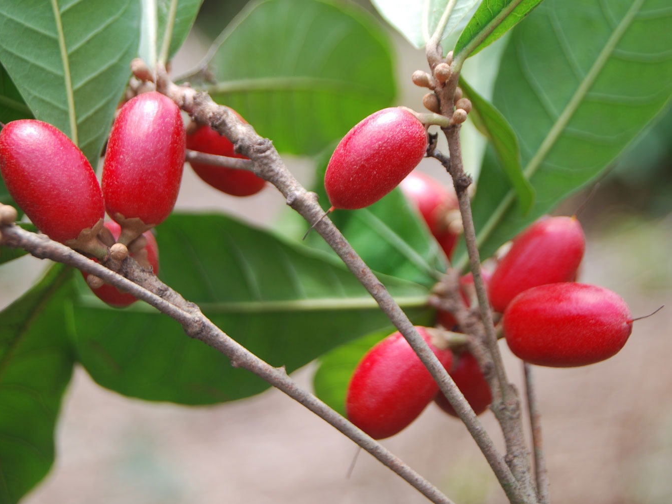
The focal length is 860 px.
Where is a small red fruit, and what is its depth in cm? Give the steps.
Position in the image: (144, 164)
Endpoints: (129, 240), (154, 91)
Apparent size = √((154 − 129)² + (240 − 91)²) = 151 px
Real size ≈ 2.4 cm
Distance from the camera = focal length × real size ÷ apparent size = 860 × 2.4 ÷ 151 = 13.7 cm
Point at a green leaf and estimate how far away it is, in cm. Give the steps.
Position in the image: (236, 302)
Endpoints: (76, 347), (420, 287)
Apparent size = √((420 − 76)² + (347 − 287)²) = 349 px
Real size ≈ 7.4 cm
Distance from the camera = focal length × real size ÷ apparent size = 860 × 7.4 ÷ 349 = 18.2 cm
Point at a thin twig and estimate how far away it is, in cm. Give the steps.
Position in the image: (341, 247)
Endpoints: (160, 75), (525, 501)
Apparent size = √((525 − 160)² + (501 − 75)²) = 561 px
Real size ≈ 8.7 cm
Distance from the camera = focal length × real size ÷ apparent size = 860 × 8.7 ÷ 561 = 13.3 cm
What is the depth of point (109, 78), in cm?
15.3
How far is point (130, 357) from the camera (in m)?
0.182
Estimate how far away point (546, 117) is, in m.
0.170
